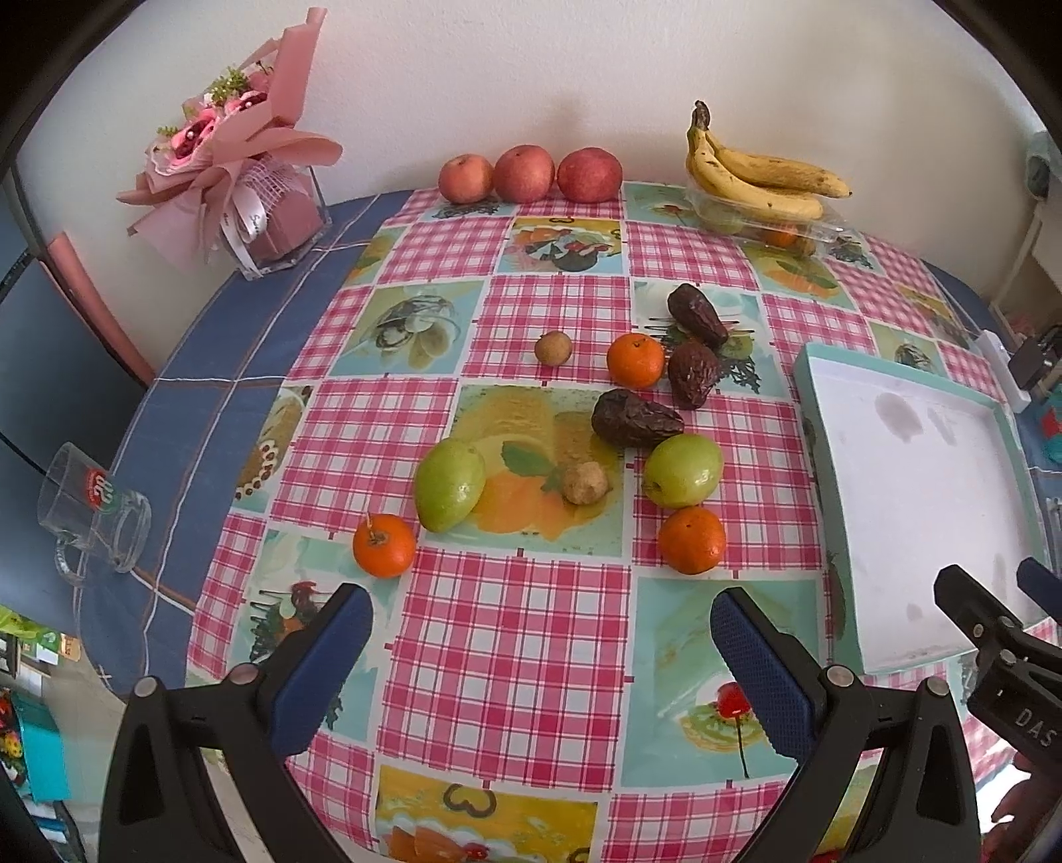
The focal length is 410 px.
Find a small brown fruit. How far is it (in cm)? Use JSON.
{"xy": [584, 483], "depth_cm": 21.7}
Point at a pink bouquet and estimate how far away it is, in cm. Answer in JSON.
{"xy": [245, 196], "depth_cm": 27.9}
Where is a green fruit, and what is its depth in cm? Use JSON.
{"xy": [683, 469], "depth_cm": 20.1}
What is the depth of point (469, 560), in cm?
22.2
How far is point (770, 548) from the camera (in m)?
0.209
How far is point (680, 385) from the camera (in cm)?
24.8
